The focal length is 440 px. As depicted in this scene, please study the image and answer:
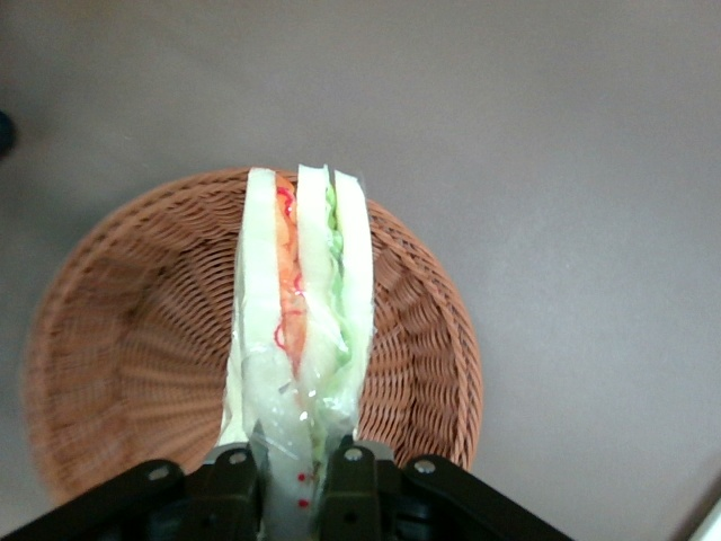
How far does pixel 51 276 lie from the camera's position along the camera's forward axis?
0.325 metres

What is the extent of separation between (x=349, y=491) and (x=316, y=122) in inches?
11.03

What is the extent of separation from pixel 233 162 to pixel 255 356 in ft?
0.771

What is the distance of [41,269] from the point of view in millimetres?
324

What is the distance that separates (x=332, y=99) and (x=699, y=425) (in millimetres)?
377

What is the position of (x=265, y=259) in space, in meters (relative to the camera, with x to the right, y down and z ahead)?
(-0.030, -0.005, 0.134)

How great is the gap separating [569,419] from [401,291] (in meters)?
0.172

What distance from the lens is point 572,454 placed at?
33.9cm

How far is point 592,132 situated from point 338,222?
0.886ft

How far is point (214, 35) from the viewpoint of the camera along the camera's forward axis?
1.043ft

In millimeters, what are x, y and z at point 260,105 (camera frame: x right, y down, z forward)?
(-76, -126, 321)

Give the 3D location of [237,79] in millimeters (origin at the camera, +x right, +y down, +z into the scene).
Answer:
(-93, -145, 319)

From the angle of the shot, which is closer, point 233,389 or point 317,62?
point 233,389

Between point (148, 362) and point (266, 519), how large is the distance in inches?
9.59

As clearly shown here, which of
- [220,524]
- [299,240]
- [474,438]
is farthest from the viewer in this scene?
[474,438]

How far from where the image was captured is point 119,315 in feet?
1.005

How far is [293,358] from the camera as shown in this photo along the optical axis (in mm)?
125

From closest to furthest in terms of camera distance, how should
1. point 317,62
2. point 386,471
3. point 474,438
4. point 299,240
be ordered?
point 386,471, point 299,240, point 474,438, point 317,62

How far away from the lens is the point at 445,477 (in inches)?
4.13

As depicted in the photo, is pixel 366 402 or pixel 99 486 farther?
pixel 366 402

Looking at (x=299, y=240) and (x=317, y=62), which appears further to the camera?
(x=317, y=62)

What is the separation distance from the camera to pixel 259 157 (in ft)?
1.057

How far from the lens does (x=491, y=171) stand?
1.068 ft
